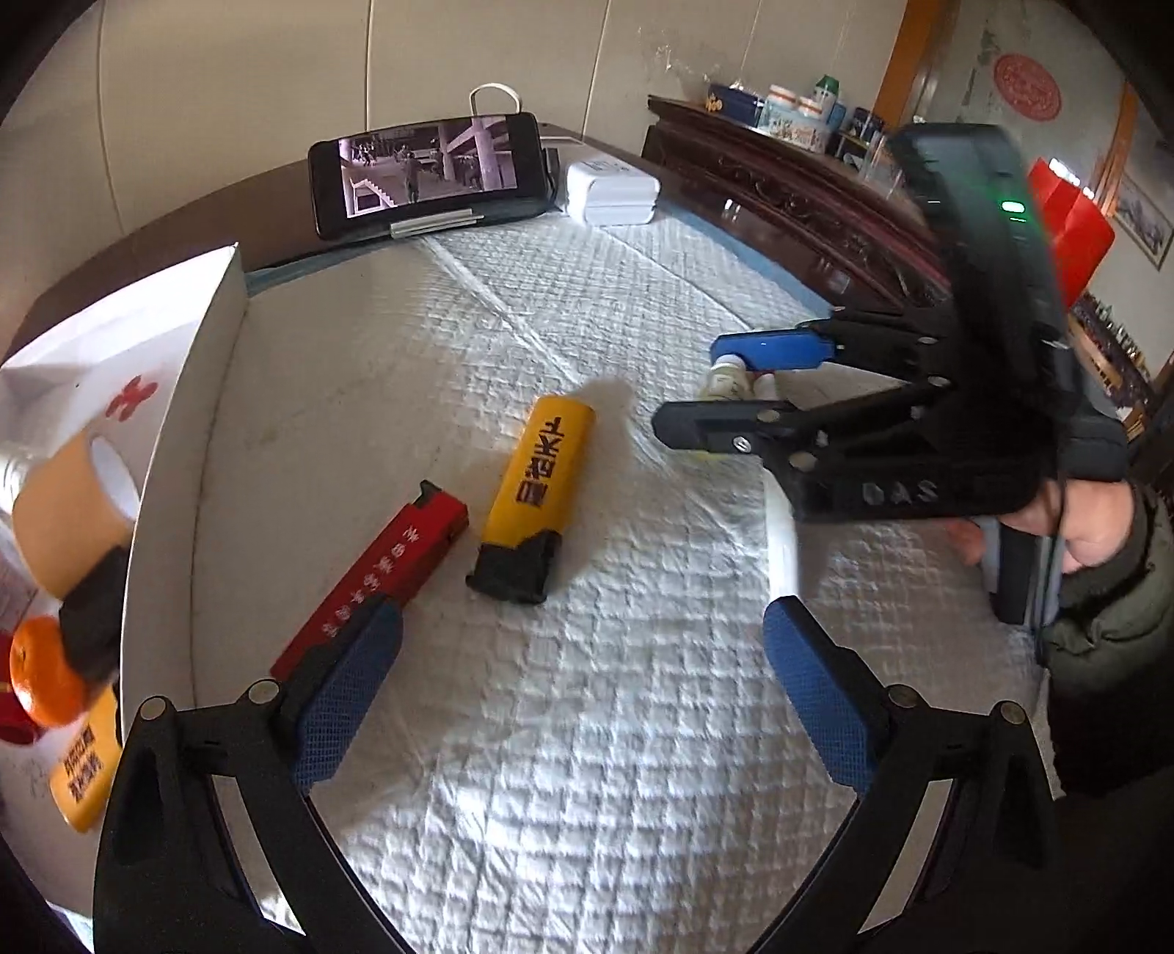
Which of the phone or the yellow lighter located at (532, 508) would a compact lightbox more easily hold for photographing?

the yellow lighter

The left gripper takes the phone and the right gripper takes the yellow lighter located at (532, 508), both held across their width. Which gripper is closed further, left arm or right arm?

right arm

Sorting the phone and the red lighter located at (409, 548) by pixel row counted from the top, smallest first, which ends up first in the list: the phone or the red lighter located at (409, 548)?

the phone

